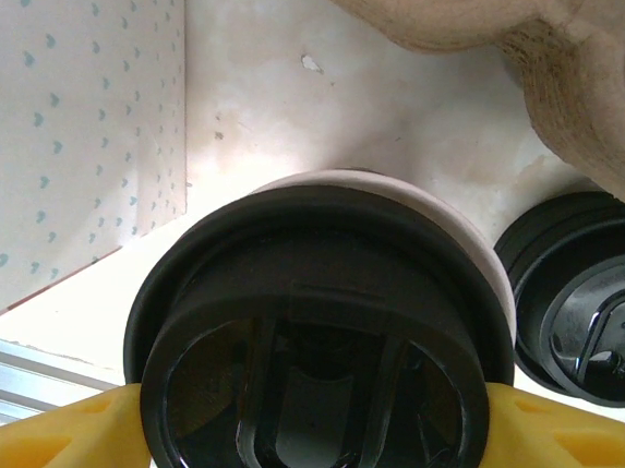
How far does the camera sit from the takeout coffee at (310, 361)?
I'd estimate 8.0 cm.
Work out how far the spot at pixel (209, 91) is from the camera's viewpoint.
That's 20.5 cm.
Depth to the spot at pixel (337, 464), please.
Roughly 8.5 cm.
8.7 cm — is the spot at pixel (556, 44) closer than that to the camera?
No
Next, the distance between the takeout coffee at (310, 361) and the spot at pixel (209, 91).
It comes to 16.3 cm.
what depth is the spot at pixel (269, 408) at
About 8.3 cm from the camera.
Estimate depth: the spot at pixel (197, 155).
Its depth is about 21.5 cm.
